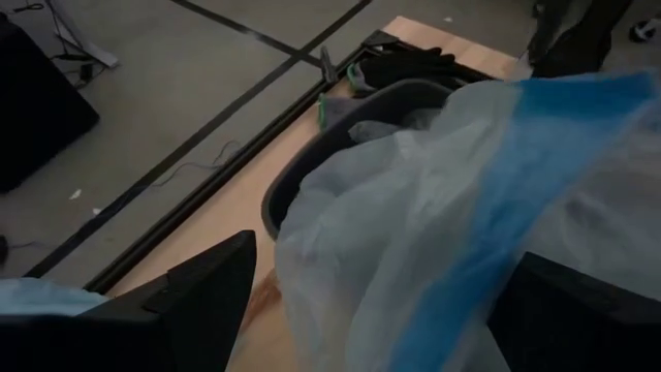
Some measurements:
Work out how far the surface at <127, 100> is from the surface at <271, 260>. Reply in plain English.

About 80.2in apart.

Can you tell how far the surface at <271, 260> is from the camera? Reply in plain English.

I'd estimate 19.7in.

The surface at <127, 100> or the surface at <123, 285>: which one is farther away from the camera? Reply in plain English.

The surface at <127, 100> is the farther one.

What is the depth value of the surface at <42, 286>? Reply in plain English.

13.9in, roughly.

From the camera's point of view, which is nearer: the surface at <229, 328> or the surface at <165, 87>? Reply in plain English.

Looks like the surface at <229, 328>.

